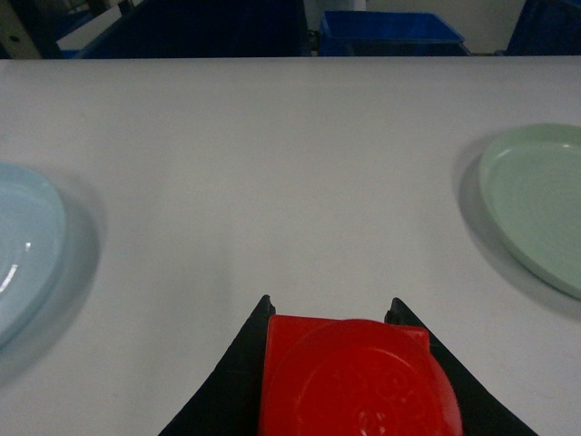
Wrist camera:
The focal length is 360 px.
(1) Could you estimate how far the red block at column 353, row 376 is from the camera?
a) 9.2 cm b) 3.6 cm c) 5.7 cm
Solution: c) 5.7 cm
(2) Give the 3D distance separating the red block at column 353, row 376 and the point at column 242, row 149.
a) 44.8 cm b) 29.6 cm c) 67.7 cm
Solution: b) 29.6 cm
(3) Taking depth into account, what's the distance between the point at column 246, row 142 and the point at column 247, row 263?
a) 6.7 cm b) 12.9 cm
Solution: b) 12.9 cm
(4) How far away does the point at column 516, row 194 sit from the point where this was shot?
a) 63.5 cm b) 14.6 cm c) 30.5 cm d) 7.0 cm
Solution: c) 30.5 cm
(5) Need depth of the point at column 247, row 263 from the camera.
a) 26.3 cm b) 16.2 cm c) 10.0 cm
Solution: a) 26.3 cm
